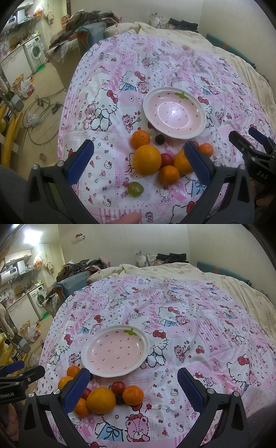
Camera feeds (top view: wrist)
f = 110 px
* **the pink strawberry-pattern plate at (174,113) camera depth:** 12.4in.
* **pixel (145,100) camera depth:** 12.1in.
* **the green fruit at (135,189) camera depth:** 6.1in.
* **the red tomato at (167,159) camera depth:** 8.1in.
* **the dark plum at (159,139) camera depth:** 9.5in.
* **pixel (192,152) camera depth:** 3.3in.
